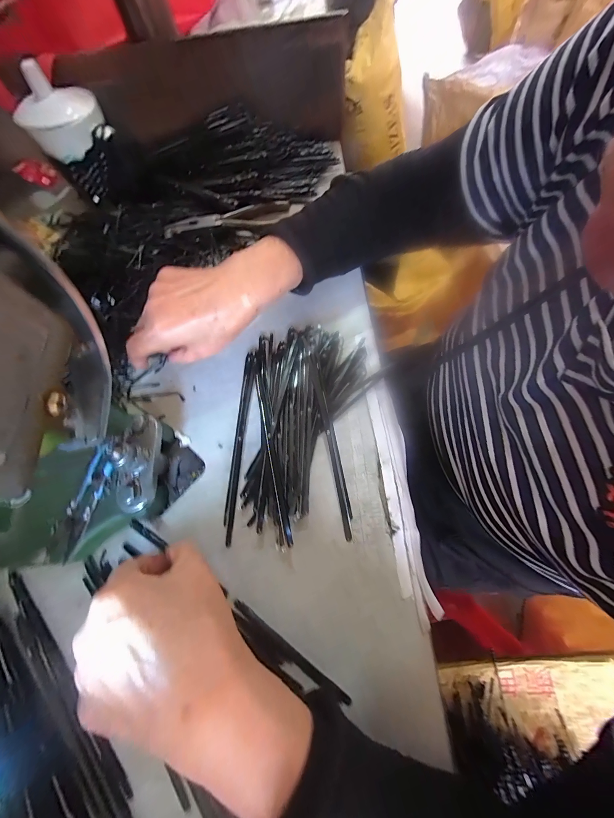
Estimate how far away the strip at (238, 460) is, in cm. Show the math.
Endpoints: (254, 350), (226, 546)
Actual size ≈ 19.1 cm
Apparent size = √((254 − 226)² + (546 − 350)²) = 198 px
Focal length ≈ 290 px
Distance from the camera = focal length × actual size / apparent size = 290 × 19.1 / 198 = 28.0 cm
